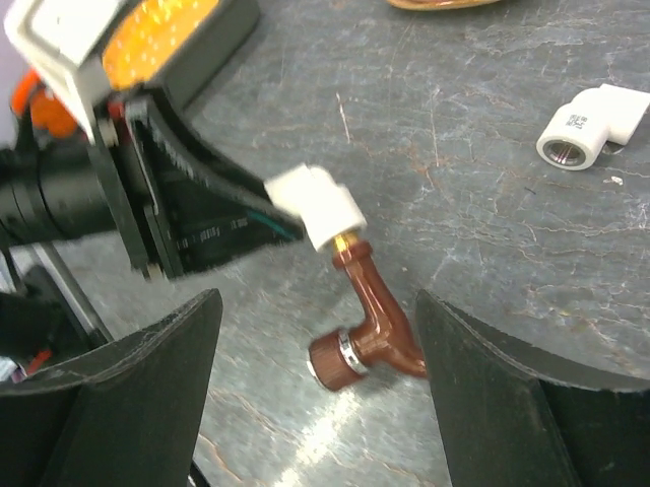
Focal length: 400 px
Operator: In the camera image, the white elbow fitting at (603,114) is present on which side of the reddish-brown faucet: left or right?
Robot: right
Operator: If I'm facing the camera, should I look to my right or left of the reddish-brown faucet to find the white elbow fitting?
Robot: left
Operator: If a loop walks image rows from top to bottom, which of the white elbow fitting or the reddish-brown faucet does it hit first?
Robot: the white elbow fitting
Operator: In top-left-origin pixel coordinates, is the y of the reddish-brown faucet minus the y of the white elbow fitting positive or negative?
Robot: positive
